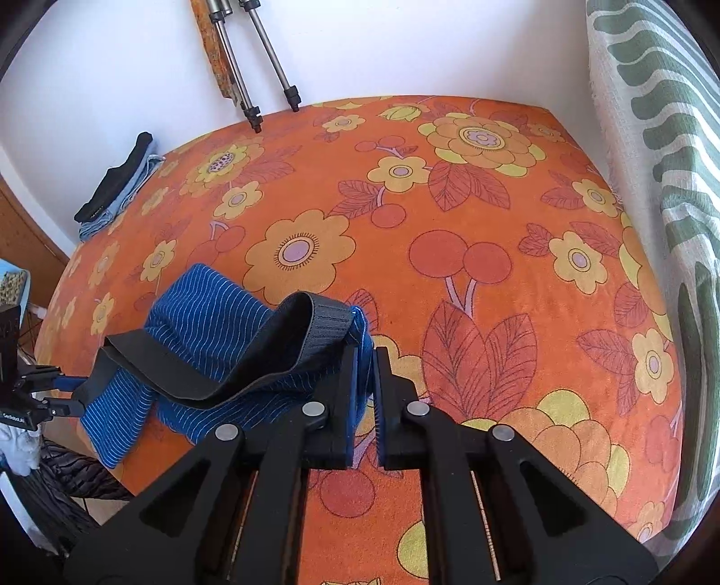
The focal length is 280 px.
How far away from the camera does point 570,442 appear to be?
4.80 inches

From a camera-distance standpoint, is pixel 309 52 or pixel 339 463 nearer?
pixel 339 463

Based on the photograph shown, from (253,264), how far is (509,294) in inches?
8.72

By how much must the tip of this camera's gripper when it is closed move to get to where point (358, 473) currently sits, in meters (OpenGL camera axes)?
(-0.003, -0.079, -0.012)

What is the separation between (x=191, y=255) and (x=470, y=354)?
29.5 centimetres

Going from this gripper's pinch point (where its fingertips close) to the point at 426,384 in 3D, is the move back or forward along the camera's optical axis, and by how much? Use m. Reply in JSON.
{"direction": "forward", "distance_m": 0.036}

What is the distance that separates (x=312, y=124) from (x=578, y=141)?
52.7 centimetres

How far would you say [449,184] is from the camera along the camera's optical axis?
0.263 metres

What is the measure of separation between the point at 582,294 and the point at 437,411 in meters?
0.192

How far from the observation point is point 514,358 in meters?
0.163

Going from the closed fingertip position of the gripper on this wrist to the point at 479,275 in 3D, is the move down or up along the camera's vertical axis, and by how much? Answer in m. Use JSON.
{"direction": "up", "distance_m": 0.043}

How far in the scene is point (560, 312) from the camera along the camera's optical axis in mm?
173

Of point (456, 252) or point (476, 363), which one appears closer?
point (476, 363)

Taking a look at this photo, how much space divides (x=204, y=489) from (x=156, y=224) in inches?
17.04

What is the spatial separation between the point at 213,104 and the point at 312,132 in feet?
1.008

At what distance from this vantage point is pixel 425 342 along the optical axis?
0.181m

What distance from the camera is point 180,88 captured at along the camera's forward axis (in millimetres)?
403

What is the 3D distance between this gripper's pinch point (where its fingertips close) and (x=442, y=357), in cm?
7.0

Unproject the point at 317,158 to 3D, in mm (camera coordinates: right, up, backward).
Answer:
(-56, 162, -329)

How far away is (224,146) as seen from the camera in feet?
1.415

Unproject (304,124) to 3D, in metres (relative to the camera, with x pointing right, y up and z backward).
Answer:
(-0.095, 0.269, -0.405)

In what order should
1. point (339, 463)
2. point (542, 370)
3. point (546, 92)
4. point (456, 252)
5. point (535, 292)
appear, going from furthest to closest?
point (546, 92) → point (456, 252) → point (535, 292) → point (542, 370) → point (339, 463)

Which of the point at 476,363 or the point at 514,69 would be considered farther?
the point at 514,69

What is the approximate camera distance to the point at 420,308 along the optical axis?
195 mm

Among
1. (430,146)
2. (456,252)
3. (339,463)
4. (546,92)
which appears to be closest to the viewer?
(339,463)

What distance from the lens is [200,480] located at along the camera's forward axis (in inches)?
1.92

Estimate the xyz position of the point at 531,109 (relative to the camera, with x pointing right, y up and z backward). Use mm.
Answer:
(310, 318, -359)
